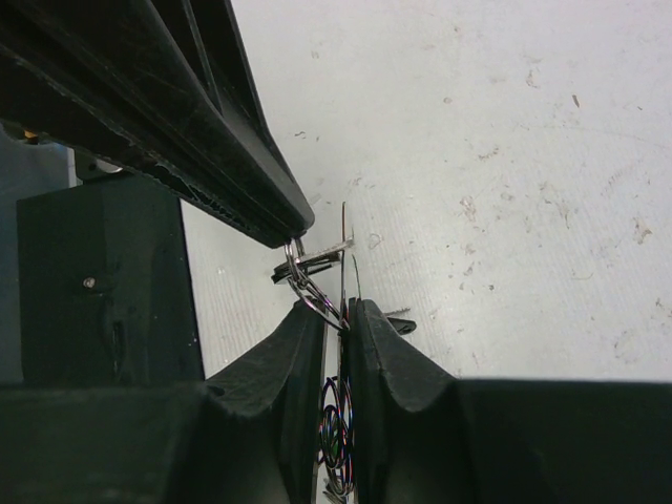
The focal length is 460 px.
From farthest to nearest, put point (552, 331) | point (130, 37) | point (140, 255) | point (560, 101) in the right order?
point (560, 101) → point (140, 255) → point (552, 331) → point (130, 37)

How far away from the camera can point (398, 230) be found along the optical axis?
359mm

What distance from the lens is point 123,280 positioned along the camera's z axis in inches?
14.02

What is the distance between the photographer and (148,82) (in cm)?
8.1

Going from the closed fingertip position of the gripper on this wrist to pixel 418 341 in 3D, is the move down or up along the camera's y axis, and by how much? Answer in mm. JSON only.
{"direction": "down", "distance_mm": 48}

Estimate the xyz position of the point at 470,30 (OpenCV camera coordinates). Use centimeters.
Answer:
(12.3, -20.2, 41.1)

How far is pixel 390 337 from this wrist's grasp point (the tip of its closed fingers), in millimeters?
47

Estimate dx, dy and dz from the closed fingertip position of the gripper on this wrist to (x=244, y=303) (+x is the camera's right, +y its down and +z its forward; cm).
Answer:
(-7.0, 2.1, 19.9)

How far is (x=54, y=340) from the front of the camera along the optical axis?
1.134 ft

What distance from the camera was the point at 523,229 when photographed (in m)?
0.354

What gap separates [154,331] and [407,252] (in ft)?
0.659

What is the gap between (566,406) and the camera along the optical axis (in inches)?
1.27

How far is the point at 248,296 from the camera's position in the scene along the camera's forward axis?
35.0 cm

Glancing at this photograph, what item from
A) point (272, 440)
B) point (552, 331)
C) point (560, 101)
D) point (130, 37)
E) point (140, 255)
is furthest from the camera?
point (560, 101)

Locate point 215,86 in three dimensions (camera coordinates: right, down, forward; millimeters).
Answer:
(-26, -36, 100)

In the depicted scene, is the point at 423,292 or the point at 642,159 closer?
the point at 423,292

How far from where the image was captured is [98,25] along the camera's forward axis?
2.90 inches

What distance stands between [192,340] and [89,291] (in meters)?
0.092

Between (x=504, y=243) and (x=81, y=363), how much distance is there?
332 millimetres

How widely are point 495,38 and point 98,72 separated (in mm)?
411

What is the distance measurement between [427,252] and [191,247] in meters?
0.186

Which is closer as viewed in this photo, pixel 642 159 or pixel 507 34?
pixel 642 159

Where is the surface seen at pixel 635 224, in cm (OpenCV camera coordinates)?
(23.5, -2.2, 35.0)

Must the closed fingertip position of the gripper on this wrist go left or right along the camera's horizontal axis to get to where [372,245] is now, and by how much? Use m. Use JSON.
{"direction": "right", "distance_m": 0.028}

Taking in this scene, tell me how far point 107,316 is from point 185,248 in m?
0.077

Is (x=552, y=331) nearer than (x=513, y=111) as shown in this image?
Yes

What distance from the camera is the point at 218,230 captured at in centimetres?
36.7
